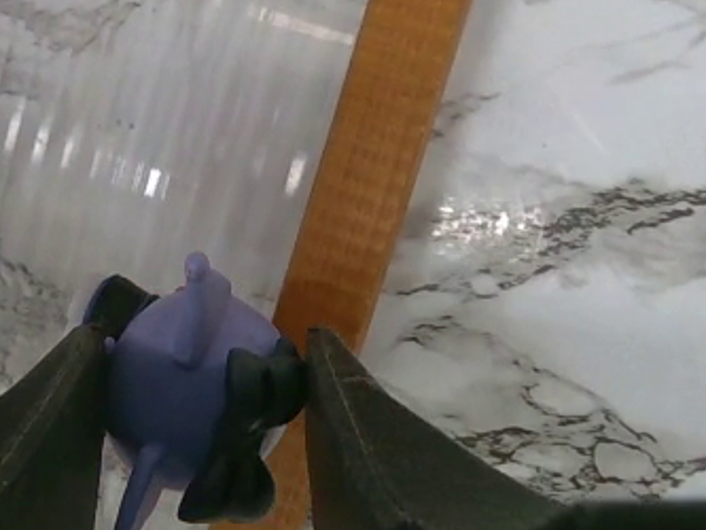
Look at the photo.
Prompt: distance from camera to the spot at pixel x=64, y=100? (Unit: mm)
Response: 224 mm

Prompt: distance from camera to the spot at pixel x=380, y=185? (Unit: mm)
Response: 179 mm

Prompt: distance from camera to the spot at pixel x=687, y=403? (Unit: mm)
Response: 188 mm

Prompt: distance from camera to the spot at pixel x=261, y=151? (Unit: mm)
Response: 210 mm

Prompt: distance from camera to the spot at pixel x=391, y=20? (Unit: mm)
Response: 176 mm

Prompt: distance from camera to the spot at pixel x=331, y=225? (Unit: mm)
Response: 182 mm

